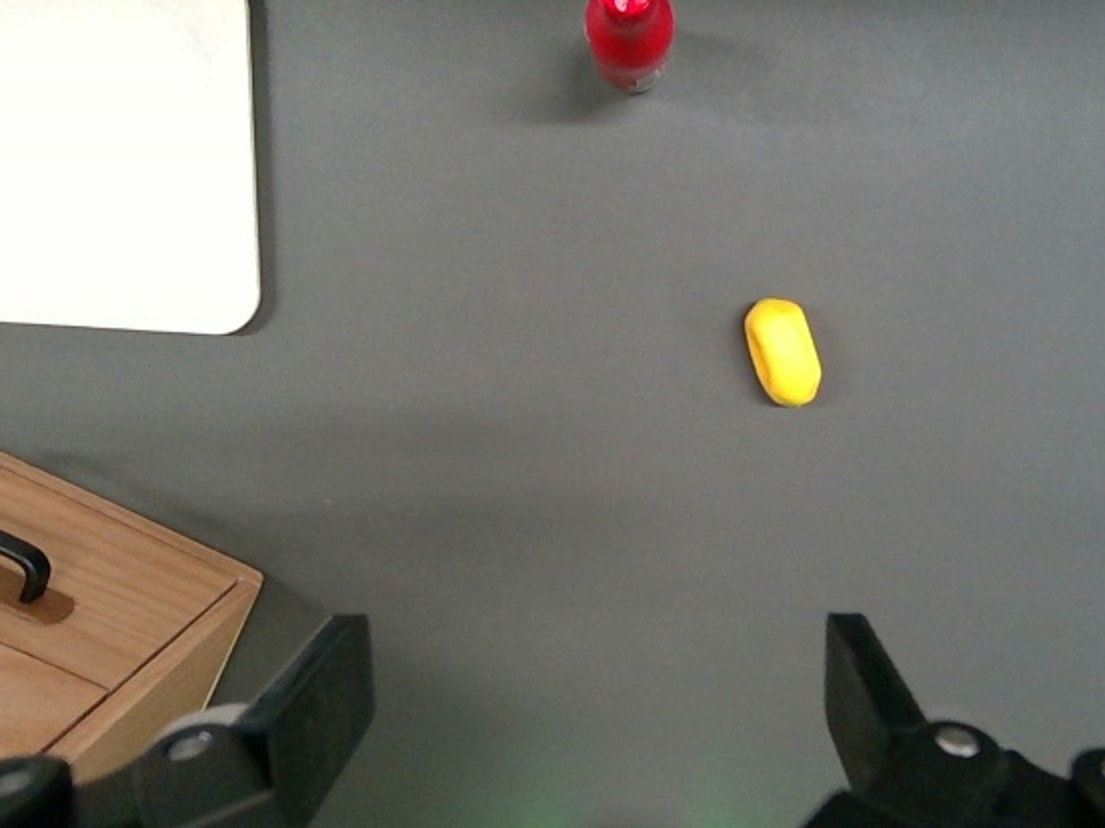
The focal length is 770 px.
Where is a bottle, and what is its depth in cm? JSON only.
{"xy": [631, 13], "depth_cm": 38.8}
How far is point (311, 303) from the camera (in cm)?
58.4
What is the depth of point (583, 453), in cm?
60.8
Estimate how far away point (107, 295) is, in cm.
58.0
